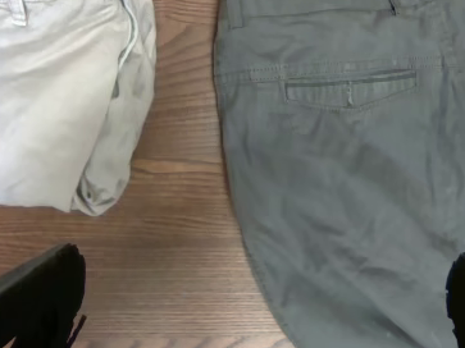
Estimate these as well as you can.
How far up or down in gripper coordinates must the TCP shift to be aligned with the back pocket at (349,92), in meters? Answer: Down by 0.078 meters.
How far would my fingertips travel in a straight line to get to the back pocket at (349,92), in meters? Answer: 0.314 meters.
